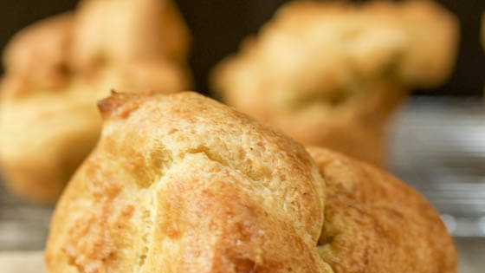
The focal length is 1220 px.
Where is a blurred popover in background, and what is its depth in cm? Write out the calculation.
Position in the image: (339, 68)
Endpoints: (214, 94), (458, 40)
Size in pixels = √((458 - 214)² + (94 - 40)²) = 250 px
Real size ≈ 8.6 cm
Depth = focal length × real size / size in pixels = 1220 × 8.6 / 250 = 42.0 cm
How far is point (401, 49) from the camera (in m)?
0.412
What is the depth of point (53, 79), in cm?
41.6
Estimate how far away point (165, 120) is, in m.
0.238
